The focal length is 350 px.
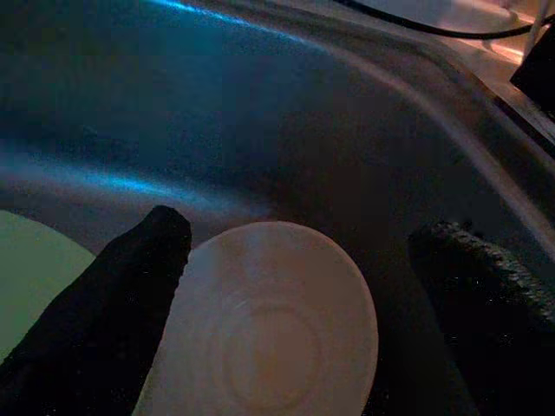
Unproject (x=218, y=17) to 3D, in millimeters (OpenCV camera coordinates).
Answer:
(-39, -124, 230)

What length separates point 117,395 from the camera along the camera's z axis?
63 millimetres

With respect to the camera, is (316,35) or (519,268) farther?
(316,35)

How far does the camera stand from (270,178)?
0.959 ft

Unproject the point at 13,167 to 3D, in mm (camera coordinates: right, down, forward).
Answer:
(-219, -29, 285)

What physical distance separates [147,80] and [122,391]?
0.24 metres

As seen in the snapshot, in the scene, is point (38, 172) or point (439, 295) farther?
point (38, 172)

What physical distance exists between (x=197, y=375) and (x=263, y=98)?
200mm

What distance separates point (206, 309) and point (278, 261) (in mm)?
61

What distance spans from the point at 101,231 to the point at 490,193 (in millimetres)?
279

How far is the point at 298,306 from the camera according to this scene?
238 millimetres

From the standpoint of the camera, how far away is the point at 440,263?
87 mm

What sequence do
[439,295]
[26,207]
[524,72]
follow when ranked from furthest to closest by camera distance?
1. [26,207]
2. [524,72]
3. [439,295]

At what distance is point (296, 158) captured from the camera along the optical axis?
0.898 feet

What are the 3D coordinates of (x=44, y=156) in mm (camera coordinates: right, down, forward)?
(-196, -39, 290)

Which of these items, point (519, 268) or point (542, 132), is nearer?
point (519, 268)

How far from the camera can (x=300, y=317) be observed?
236 millimetres

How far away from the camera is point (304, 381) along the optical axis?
0.22m

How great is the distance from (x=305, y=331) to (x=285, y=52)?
7.52 inches

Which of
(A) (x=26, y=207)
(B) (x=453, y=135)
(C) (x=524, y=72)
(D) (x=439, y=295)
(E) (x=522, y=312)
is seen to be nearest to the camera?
(E) (x=522, y=312)

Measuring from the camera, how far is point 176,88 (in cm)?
26.0

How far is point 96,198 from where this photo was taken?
0.30 m

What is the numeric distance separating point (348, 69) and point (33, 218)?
27.1 centimetres
